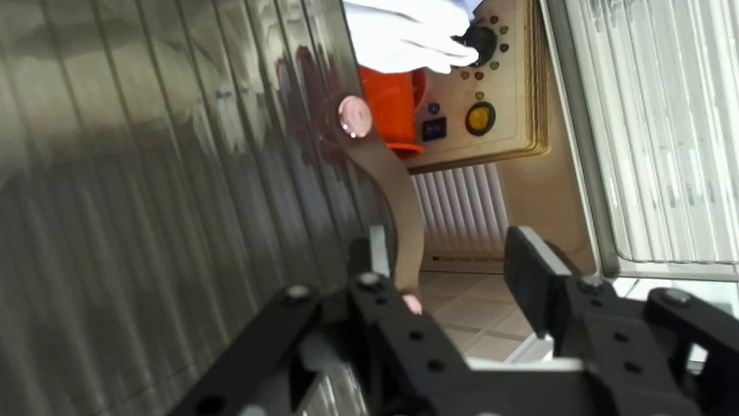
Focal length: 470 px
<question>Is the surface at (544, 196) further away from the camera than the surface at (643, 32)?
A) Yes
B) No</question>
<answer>A)</answer>
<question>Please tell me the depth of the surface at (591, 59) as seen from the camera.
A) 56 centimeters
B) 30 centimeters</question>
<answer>B)</answer>
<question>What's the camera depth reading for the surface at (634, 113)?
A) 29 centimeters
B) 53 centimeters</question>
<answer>A)</answer>
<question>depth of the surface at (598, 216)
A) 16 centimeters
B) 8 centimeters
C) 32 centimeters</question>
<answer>C)</answer>
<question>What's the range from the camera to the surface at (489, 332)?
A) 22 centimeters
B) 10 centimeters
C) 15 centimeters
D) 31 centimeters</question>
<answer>D)</answer>
